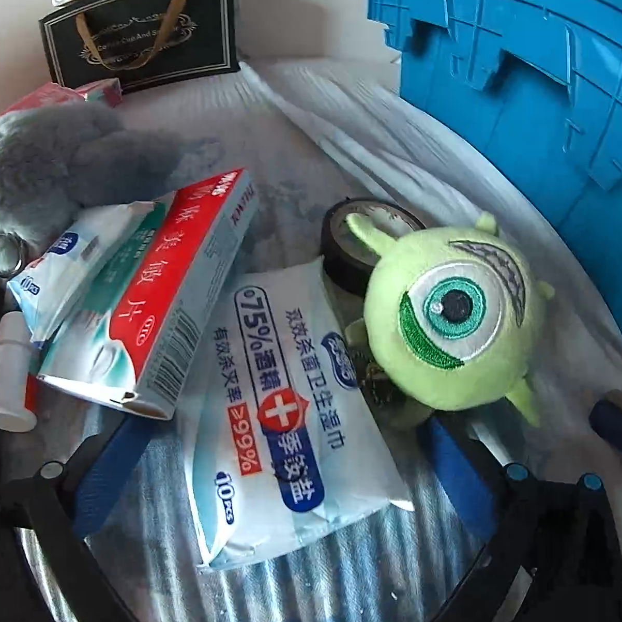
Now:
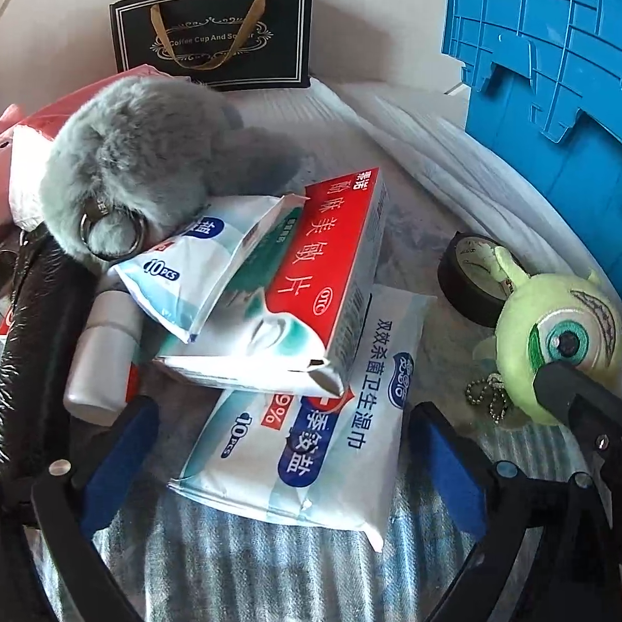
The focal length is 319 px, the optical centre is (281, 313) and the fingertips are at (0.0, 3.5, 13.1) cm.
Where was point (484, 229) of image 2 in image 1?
[386, 192]
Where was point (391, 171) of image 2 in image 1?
[299, 146]
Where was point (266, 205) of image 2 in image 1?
[117, 214]
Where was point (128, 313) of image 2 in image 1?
[22, 328]
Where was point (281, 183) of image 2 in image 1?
[163, 181]
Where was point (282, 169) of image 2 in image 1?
[151, 170]
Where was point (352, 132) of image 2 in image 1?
[268, 111]
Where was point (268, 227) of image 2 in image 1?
[113, 240]
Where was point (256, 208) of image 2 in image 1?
[109, 218]
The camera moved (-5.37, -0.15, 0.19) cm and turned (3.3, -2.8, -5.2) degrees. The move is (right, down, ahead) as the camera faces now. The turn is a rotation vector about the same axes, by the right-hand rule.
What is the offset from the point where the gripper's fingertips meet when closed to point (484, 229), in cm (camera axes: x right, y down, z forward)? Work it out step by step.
Same point in image 1: (386, 192)
Lens distortion: too large to triangulate
Depth ≈ 16.9 cm
Right of the camera ≈ 13.1 cm
Down from the camera ≈ -5.3 cm
From the fingertips = (right, down, depth) - fingertips = (13.1, -5.3, 16.9) - (0.0, 3.5, 13.1) = (13.1, -8.8, 3.8) cm
Is that point where the fingertips would close? no
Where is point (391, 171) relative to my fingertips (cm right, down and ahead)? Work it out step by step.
Same point in image 1: (299, 146)
Lens distortion: too large to triangulate
Depth ≈ 22.4 cm
Right of the camera ≈ 8.7 cm
Down from the camera ≈ -11.2 cm
From the fingertips = (right, down, depth) - fingertips = (8.7, -11.2, 22.4) - (0.0, 3.5, 13.1) = (8.7, -14.7, 9.3) cm
Is that point where the fingertips would close? no
